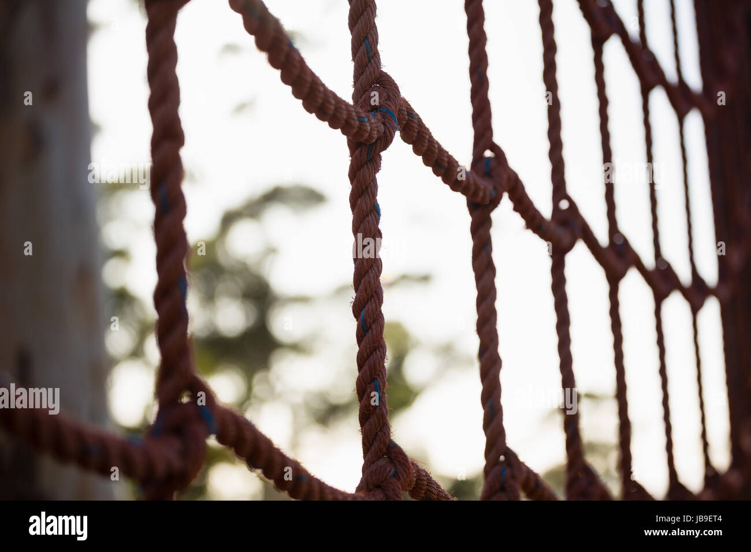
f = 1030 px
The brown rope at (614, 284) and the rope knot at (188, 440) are 25 in apart.
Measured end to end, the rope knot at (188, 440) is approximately 3 in.
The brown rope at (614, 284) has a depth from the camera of 47 in.
